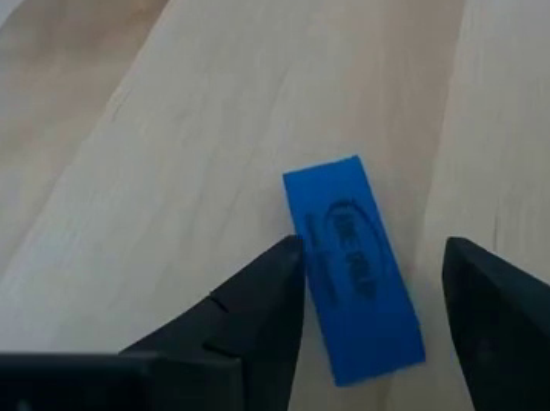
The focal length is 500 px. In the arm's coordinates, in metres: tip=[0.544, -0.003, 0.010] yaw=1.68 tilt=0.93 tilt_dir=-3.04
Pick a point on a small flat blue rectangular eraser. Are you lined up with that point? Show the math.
Small flat blue rectangular eraser: at (352, 272)
Where the gripper would land if lowered straight down: (376, 268)
Offset right in the picture ≈ -0.005 m
Offset up in the picture ≈ -0.001 m
Picture right, in the arm's axes = (cos(yaw), sin(yaw)) = (cos(1.68), sin(1.68)) = (-0.109, 0.994)
Picture up, in the arm's axes = (-sin(yaw), cos(yaw)) = (-0.994, -0.109)
Move = offset right × picture right + offset up × picture up = -0.005 × (-0.109, 0.994) + (-0.001) × (-0.994, -0.109) = (0.002, -0.005) m
Target = tip + move = (0.544, -0.003) + (0.002, -0.005) = (0.546, -0.008) m
Length of the move = √(0.002² + (-0.005)²) = 0.005 m
Lined up (within 0.02 m)? 0.005 < 0.02, so yes
